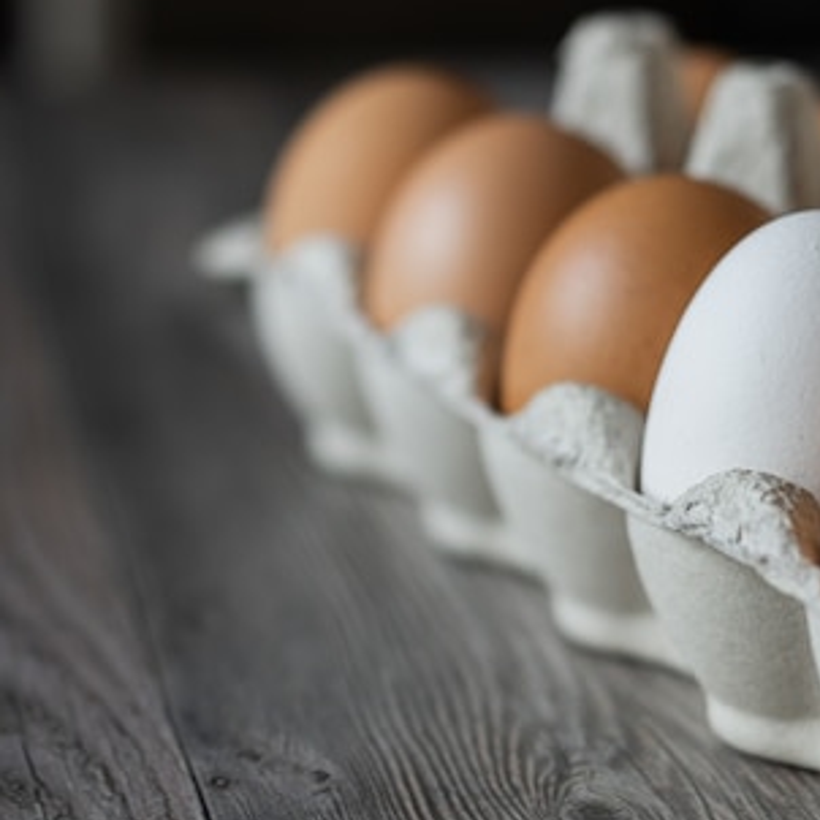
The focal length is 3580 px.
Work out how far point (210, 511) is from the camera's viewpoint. about 60.4 cm
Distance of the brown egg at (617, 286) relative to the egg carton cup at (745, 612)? about 6.4 cm
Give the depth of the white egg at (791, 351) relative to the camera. about 48.2 cm
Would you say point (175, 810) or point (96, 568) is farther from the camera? point (96, 568)
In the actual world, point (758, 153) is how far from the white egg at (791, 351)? about 8.4 cm
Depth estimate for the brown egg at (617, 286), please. about 52.4 cm
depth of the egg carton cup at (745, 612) about 48.1 cm
